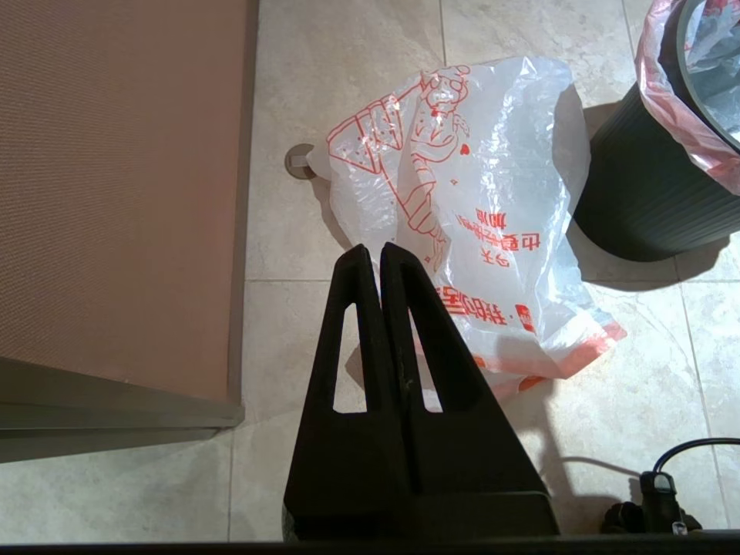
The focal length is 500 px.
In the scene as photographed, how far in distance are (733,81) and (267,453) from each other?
0.715 metres

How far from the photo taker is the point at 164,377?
38.1cm

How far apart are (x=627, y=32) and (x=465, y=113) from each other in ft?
1.550

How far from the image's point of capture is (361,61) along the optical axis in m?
0.833

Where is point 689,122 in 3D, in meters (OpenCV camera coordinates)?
(0.285, -0.139, 0.475)

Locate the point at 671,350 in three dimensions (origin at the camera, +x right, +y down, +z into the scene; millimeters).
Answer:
(404, 99, 710)

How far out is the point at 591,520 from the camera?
641mm

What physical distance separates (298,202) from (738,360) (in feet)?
2.098

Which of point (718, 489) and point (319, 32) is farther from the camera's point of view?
point (319, 32)

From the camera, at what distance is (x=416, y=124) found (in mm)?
627

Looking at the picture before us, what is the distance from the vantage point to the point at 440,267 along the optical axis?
1.726 feet

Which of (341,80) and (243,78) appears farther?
(341,80)

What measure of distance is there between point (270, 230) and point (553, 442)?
1.545ft

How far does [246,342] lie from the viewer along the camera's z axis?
654 millimetres

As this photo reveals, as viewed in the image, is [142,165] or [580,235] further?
[580,235]

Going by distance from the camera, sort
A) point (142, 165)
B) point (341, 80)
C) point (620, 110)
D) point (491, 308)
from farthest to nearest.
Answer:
point (341, 80) → point (620, 110) → point (491, 308) → point (142, 165)

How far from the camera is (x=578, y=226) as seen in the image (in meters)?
0.755

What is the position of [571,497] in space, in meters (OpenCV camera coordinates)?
(0.250, 0.276, 0.646)

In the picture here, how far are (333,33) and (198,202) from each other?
507 mm

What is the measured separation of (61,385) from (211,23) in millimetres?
467

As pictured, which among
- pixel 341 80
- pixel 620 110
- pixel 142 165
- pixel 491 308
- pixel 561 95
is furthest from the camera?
pixel 341 80

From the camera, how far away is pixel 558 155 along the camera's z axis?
66.1 centimetres

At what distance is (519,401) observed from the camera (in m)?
0.672
